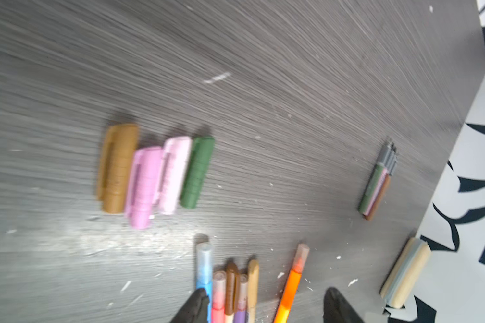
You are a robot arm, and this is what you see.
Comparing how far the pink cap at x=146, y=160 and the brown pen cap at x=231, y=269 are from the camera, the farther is the brown pen cap.
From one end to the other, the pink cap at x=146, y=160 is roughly 6 centimetres.
